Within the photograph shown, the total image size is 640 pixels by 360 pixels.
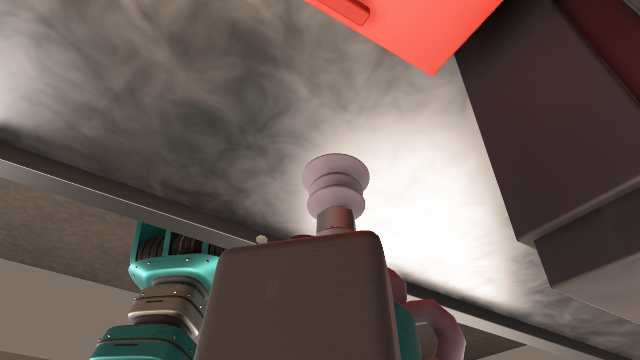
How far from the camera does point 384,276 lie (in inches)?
2.39

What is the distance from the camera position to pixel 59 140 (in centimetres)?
43.4

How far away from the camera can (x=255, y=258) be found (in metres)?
0.067

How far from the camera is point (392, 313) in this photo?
62 millimetres

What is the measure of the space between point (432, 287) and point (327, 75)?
1.522 feet

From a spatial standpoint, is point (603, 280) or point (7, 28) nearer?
point (603, 280)

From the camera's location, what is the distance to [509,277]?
1.997 ft

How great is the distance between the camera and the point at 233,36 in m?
0.322

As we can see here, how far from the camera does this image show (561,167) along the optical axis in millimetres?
172

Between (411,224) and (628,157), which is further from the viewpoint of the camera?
(411,224)

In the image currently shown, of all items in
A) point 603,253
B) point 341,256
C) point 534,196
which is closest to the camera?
point 341,256

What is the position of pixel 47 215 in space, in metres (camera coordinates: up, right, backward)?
(-0.209, -1.603, -2.166)

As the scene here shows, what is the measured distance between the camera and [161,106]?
15.18 inches

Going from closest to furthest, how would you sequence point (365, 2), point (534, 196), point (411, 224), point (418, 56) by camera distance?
1. point (534, 196)
2. point (365, 2)
3. point (418, 56)
4. point (411, 224)

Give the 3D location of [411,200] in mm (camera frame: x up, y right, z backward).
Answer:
(-26, 118, -475)

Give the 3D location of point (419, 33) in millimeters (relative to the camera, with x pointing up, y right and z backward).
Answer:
(94, 64, -235)

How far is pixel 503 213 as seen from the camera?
48.3cm

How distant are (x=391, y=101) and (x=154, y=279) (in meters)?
0.581

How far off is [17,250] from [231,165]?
290.1cm

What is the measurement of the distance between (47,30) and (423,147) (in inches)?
14.89

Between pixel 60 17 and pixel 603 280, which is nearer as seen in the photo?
pixel 603 280

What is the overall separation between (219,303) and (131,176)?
1.545 feet

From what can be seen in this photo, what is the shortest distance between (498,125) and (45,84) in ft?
1.377
